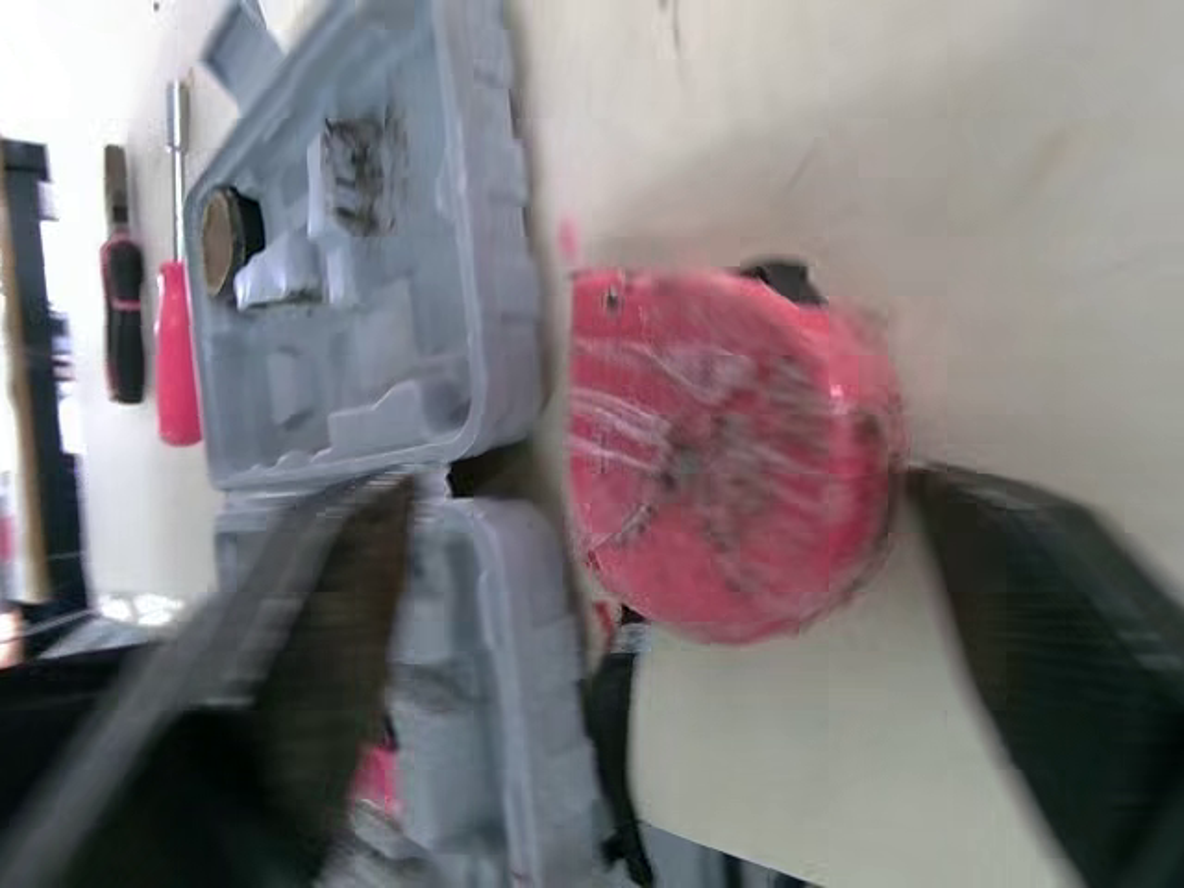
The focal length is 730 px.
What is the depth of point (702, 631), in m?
0.109
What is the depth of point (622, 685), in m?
0.143
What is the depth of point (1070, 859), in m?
0.068
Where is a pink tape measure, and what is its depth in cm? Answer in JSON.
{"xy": [722, 461], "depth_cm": 10.4}
